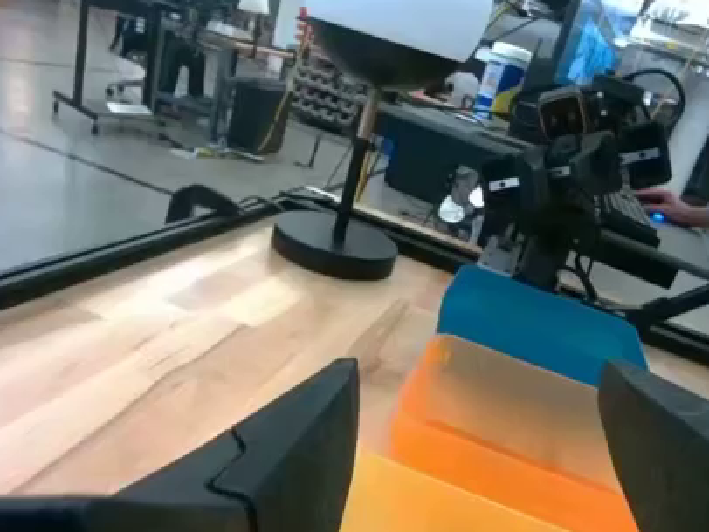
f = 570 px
Operator: Estimate the straight-line distance from the gripper tips to the orange bin @ x=498, y=429.
Robot: roughly 10.7 inches
